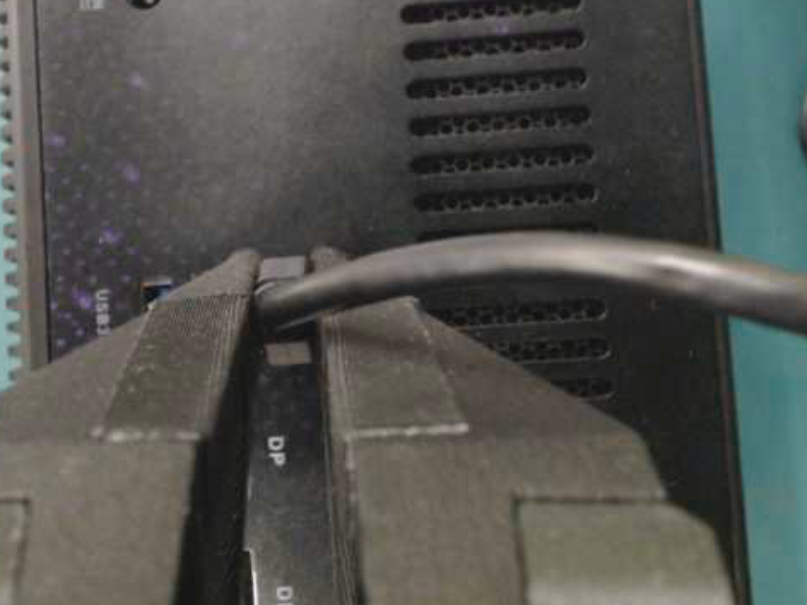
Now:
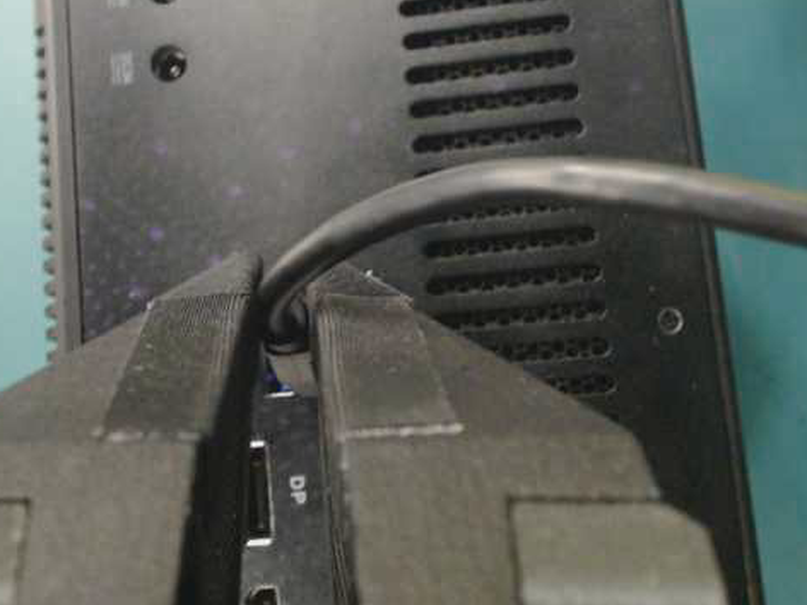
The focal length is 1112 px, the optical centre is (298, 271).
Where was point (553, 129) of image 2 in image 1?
[555, 78]
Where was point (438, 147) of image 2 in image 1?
[433, 93]
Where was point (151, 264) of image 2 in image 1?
[124, 206]
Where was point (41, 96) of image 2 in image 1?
[1, 19]
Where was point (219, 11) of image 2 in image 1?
out of view
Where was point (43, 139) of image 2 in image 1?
[3, 66]
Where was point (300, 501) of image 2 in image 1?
[278, 462]
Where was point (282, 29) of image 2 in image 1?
out of view
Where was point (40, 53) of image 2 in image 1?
out of view
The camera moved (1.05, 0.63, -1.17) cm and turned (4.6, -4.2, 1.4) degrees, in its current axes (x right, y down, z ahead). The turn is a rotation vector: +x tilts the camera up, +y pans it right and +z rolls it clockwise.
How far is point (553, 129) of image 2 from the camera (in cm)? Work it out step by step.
Match in image 1: (555, 78)
Lens distortion: small
Without the rotation = (555, 78) rotated by (-4.6, 4.2, -1.4) degrees = (635, 159)
Parallax in x = 635 - 553 = 82 px
Pixels from centre = 635 - 298 = 337 px
Depth = (focal length × move right - pixels from centre × move ahead) / parallax = (1112 × 1.05 - 337 × (-1.17)) / 82 = (1167.6 - (-394.29)) / 82 = 1561.89 / 82 = 19.0 cm
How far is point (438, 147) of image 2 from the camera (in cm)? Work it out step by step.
Match in image 1: (433, 93)
Lens distortion: small
Without the rotation = (433, 93) rotated by (-4.6, 4.2, -1.4) degrees = (512, 178)
Parallax in x = 512 - 438 = 74 px
Pixels from centre = 512 - 298 = 214 px
Depth = (focal length × move right - pixels from centre × move ahead) / parallax = (1112 × 1.05 - 214 × (-1.17)) / 74 = (1167.6 - (-250.38)) / 74 = 1417.98 / 74 = 19.2 cm
